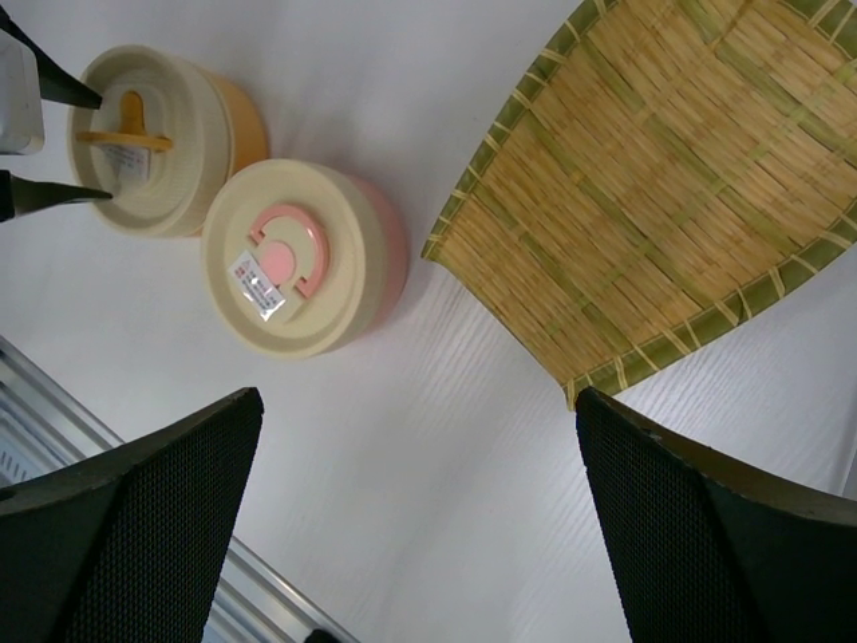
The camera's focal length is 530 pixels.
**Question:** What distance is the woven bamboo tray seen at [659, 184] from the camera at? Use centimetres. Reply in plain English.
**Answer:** 27.8cm, roughly.

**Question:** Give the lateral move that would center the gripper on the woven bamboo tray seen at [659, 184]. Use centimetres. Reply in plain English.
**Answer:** 12.7cm to the right or so.

